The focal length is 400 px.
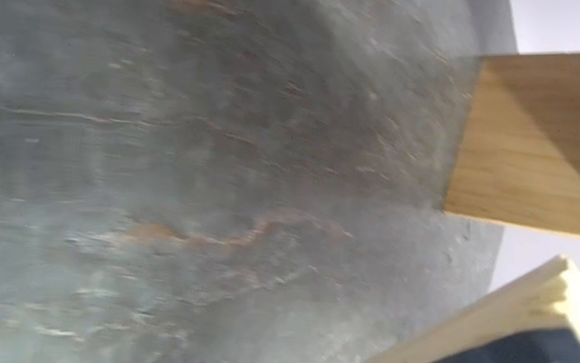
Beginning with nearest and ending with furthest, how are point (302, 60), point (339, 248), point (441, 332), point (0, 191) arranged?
point (441, 332) → point (0, 191) → point (302, 60) → point (339, 248)

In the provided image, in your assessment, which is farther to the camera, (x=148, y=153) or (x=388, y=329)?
(x=388, y=329)

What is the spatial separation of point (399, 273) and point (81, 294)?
285 millimetres

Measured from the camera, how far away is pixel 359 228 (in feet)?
1.06

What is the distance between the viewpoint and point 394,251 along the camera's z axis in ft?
1.23

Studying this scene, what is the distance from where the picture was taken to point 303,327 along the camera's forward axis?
283 millimetres

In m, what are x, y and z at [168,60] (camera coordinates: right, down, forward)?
(-0.049, -0.047, 0.196)

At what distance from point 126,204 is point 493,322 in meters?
0.15

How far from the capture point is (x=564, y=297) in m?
0.07

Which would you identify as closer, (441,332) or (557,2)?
(441,332)

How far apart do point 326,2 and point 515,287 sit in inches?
8.83

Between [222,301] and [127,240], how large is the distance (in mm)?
63

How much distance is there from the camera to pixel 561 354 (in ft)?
0.24

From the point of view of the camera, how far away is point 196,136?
209mm

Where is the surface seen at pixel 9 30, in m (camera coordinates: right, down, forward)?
(-0.086, -0.043, 0.157)

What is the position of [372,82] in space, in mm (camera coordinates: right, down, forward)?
(66, -70, 314)

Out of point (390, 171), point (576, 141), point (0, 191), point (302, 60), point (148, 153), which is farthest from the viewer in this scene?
point (576, 141)

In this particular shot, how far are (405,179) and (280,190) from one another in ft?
0.54

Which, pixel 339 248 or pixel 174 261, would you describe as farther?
pixel 339 248

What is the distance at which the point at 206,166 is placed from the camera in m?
0.21

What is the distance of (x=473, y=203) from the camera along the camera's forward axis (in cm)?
43.0

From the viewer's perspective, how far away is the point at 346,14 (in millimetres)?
284

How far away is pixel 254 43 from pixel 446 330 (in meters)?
0.18
